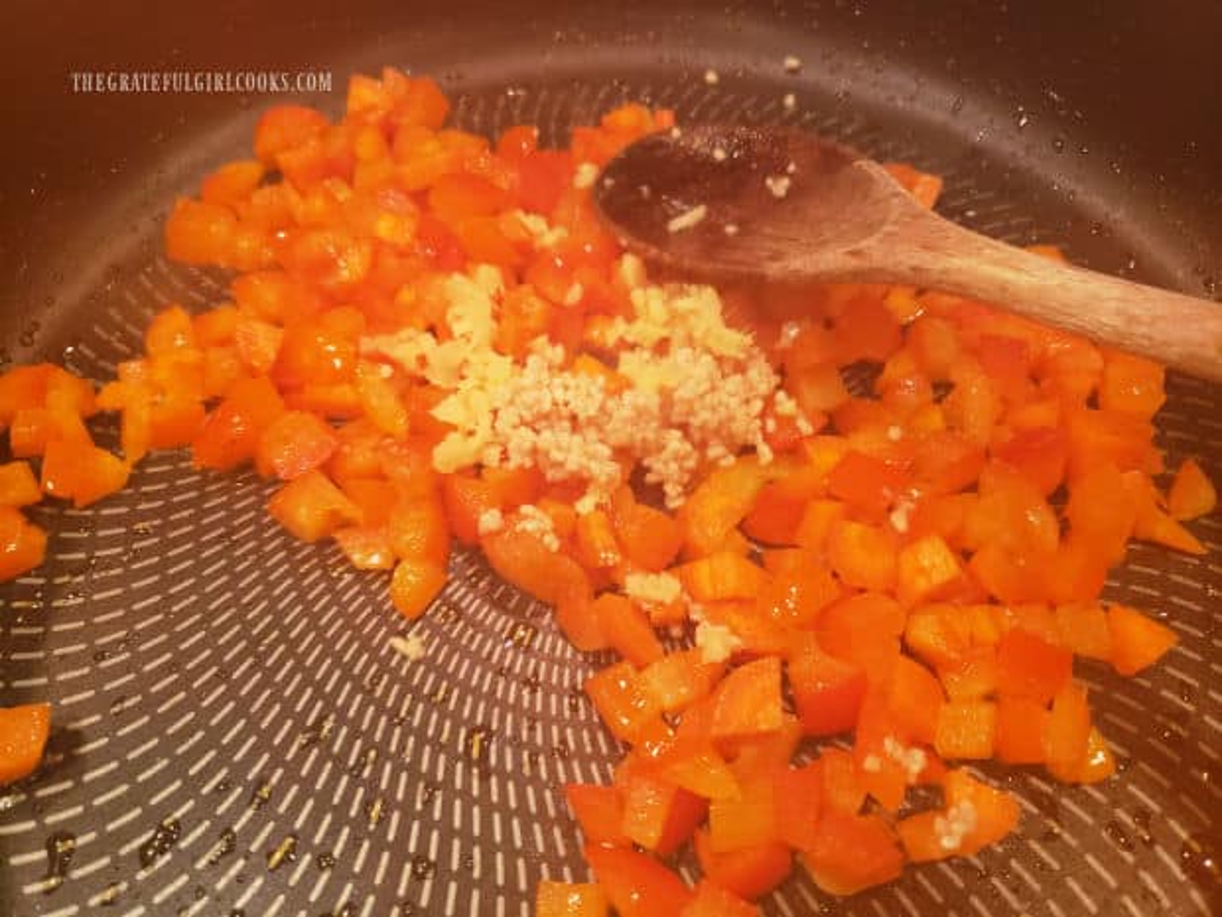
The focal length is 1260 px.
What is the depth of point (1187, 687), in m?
0.25
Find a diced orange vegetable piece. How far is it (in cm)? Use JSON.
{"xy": [535, 564], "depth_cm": 25.9}
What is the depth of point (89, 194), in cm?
32.0
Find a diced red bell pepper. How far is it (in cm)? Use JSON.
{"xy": [852, 854], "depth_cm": 22.7}
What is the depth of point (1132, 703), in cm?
25.1
